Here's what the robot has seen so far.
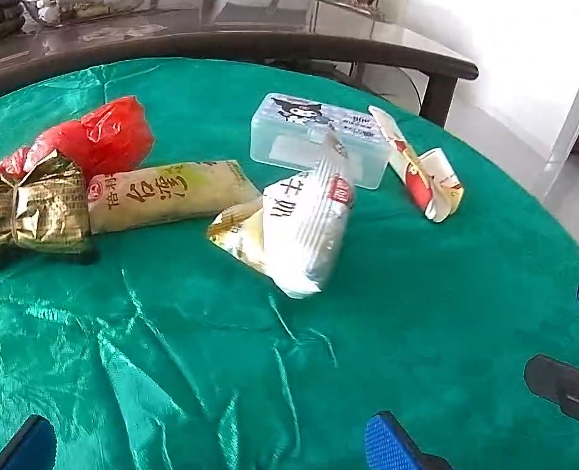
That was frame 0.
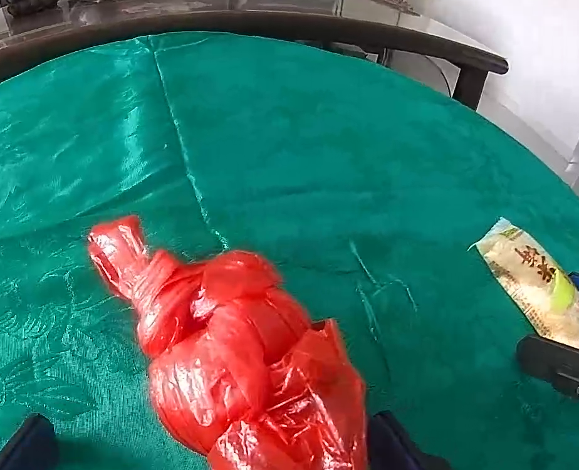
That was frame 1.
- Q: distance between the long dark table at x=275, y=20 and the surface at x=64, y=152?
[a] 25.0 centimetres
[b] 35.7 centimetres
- b
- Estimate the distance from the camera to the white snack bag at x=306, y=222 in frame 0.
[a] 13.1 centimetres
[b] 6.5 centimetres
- a
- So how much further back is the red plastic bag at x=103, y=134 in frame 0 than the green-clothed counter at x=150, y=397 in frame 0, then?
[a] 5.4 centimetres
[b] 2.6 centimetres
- a
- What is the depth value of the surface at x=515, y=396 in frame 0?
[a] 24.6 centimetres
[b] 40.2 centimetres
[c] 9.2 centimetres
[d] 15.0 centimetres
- d
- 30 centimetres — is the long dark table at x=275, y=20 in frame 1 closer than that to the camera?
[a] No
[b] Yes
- a
